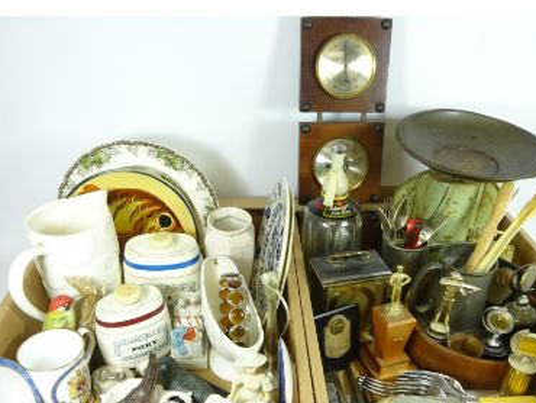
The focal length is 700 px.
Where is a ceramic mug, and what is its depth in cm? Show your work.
Pixel: (68, 248)
Edge pixels: (15, 302), (107, 209)
Size in the image = √((107 - 15)² + (302 - 209)²) = 131 px
Physical size ≈ 18.7 cm
Distance = focal length × physical size / size in the image = 700 × 18.7 / 131 = 99.9 cm
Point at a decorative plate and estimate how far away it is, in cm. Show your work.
Pixel: (151, 173)
Edge pixels: (77, 160), (218, 206)
Size in the image = √((218 - 77)² + (206 - 160)²) = 148 px
Physical size ≈ 23.2 cm
Distance = focal length × physical size / size in the image = 700 × 23.2 / 148 = 109.7 cm
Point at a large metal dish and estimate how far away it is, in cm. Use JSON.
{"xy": [472, 145], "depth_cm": 105.8}
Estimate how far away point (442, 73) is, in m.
1.11
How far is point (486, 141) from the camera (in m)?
1.06
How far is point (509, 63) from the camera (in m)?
1.11
